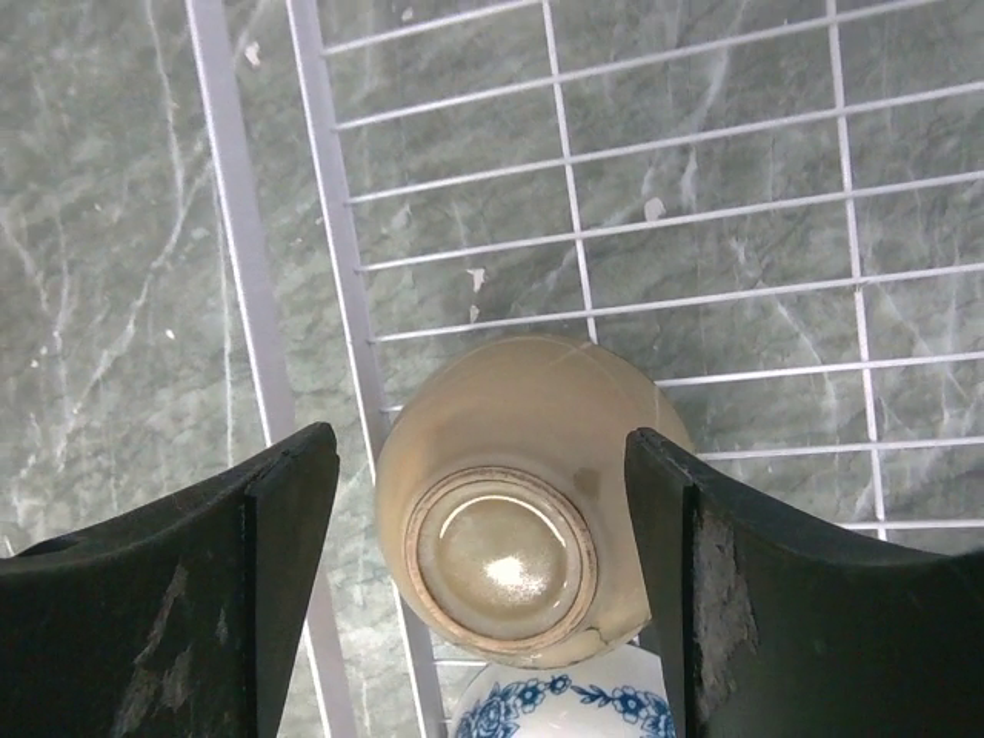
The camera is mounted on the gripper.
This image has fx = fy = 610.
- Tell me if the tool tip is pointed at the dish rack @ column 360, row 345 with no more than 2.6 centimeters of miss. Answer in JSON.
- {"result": false}
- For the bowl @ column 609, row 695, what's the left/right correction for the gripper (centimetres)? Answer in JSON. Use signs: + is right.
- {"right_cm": 3.8}
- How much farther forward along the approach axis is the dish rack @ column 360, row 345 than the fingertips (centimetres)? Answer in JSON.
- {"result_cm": 6.5}
